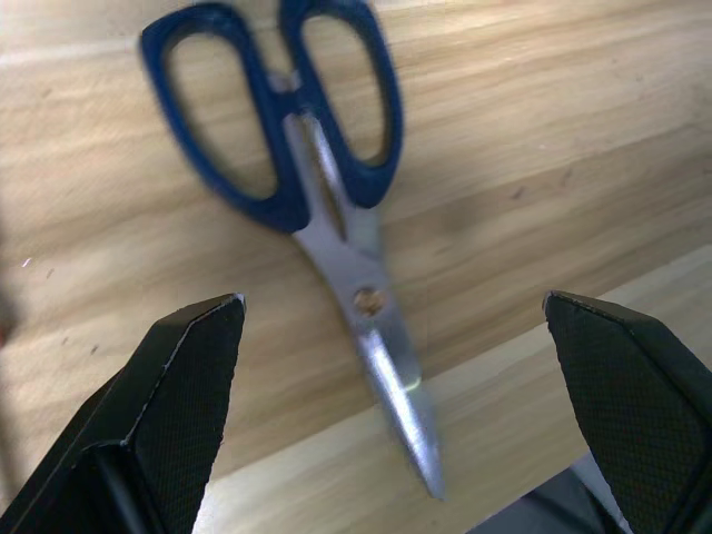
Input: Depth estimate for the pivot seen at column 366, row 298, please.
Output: 15.3 centimetres.
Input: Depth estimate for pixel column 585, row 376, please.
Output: 8.7 centimetres.
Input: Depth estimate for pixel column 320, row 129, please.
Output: 15.5 centimetres.
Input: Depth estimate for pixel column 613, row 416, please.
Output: 7.7 centimetres.
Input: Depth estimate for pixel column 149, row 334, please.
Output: 7.3 centimetres.
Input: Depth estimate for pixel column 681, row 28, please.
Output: 23.2 centimetres.
